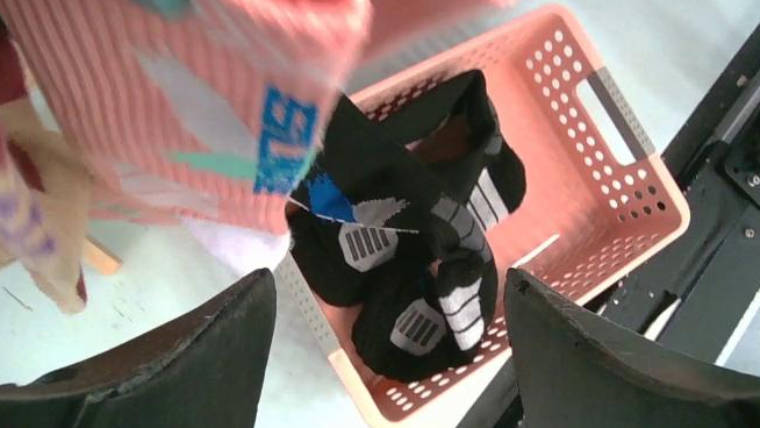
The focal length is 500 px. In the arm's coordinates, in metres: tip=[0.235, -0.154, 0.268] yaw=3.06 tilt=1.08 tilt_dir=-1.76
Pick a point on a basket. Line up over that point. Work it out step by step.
Basket: pixel (606, 204)
Where the gripper would land: (330, 302)
Gap right in the picture ≈ 0.249 m
Gap up in the picture ≈ 0.087 m
Picture right, in the arm's axes = (cos(yaw), sin(yaw)) = (cos(3.06), sin(3.06)) = (-0.997, 0.082)
Picture up, in the arm's axes = (-sin(yaw), cos(yaw)) = (-0.082, -0.997)
Move = gap right × picture right + gap up × picture up = 0.249 × (-0.997, 0.082) + 0.087 × (-0.082, -0.997) = (-0.255, -0.066) m
Target = tip + move = (0.235, -0.154) + (-0.255, -0.066) = (-0.020, -0.220) m
Length of the move = √((-0.255)² + (-0.066)²) = 0.263 m
Lined up already (within 0.02 m)? 0.263 ≥ 0.02, so no
